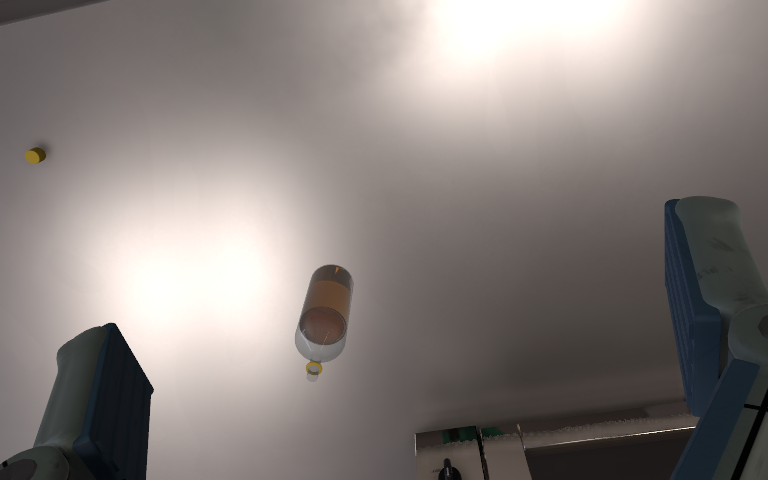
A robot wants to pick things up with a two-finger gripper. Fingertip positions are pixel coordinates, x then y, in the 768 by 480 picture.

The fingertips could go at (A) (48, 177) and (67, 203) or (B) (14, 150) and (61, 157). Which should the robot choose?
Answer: B

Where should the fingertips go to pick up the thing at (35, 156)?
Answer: [[27, 140], [48, 168]]

